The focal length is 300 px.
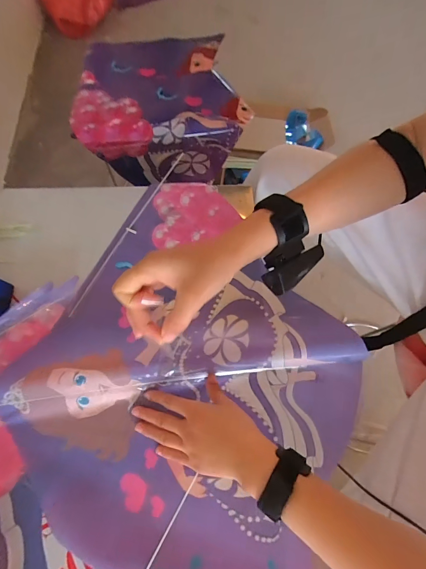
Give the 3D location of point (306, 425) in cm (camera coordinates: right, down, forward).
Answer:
(12.7, 19.3, 41.4)

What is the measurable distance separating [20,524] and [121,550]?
129mm

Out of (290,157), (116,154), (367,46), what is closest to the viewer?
(290,157)

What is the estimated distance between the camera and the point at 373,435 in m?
0.813

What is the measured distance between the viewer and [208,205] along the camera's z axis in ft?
1.733

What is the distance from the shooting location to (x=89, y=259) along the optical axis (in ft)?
1.662

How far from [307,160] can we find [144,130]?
0.362 m

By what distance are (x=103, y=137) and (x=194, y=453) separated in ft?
2.067

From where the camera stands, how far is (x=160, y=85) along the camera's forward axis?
74.0 cm

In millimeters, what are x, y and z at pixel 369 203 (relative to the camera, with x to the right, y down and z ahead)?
(161, -83, 311)

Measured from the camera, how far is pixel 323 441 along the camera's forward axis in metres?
0.411

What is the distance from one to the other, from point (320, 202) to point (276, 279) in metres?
0.085

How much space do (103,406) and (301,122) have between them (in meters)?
1.316

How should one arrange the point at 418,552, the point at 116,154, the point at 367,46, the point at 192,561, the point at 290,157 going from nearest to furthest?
1. the point at 418,552
2. the point at 192,561
3. the point at 290,157
4. the point at 116,154
5. the point at 367,46

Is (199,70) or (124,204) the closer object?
(124,204)

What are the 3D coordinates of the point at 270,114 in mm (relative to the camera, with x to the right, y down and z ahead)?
(261, -767, 1366)

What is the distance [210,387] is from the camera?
412 mm

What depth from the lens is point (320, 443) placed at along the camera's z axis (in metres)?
0.408

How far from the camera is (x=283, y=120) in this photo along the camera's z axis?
1.328 metres

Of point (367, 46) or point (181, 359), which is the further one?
point (367, 46)

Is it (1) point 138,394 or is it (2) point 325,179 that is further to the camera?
(1) point 138,394

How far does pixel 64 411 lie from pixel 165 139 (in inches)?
21.87

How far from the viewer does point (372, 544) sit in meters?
0.237
